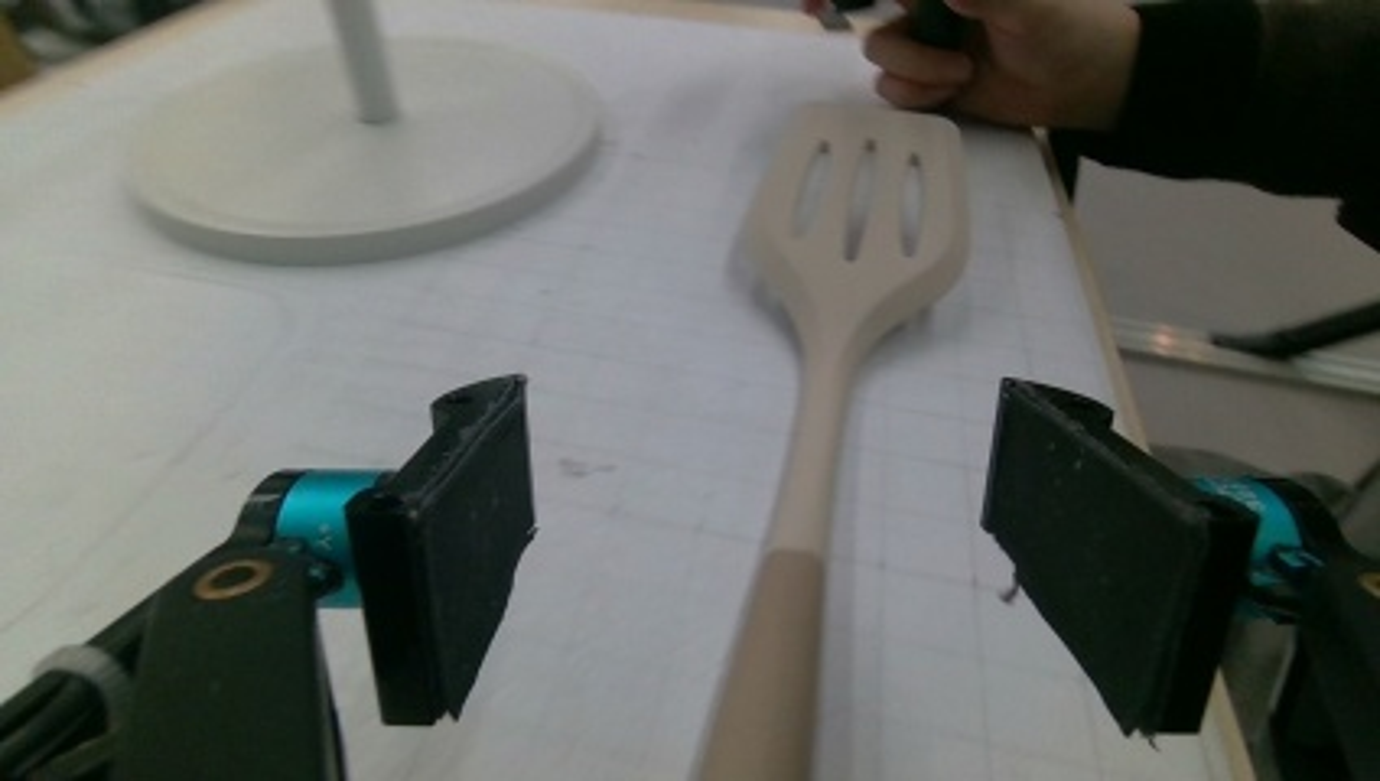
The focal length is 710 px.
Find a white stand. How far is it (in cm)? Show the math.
Position in the image: (275, 180)
Opposite edges: (141, 131), (597, 131)
Apparent size = 597 − 141 = 456 px
Real size ≈ 20.1 cm
Depth = focal length × real size / apparent size = 710 × 20.1 / 456 = 31.3 cm
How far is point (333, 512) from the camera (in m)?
0.078
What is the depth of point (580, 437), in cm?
21.2
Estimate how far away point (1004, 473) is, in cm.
11.4
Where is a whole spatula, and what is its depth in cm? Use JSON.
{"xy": [860, 206], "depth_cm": 27.1}
